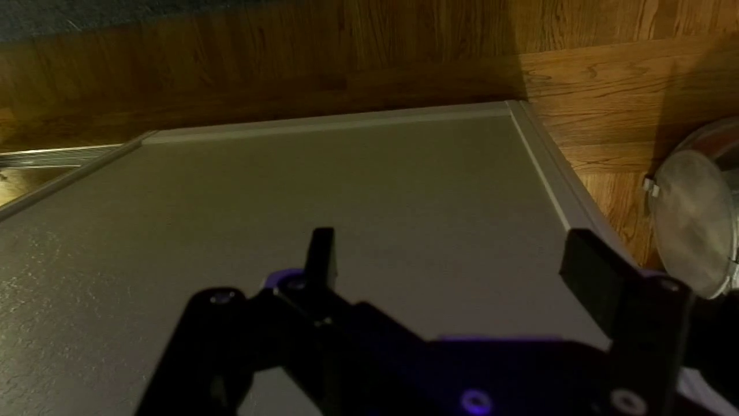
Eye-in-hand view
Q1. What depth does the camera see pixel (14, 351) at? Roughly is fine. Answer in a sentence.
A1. I'd estimate 59 cm.

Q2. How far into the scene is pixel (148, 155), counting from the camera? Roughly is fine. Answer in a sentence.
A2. I'd say 139 cm.

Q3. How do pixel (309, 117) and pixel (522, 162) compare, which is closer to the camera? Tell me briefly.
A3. pixel (522, 162)

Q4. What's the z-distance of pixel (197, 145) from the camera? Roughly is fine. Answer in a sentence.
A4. The camera is 142 cm from pixel (197, 145).

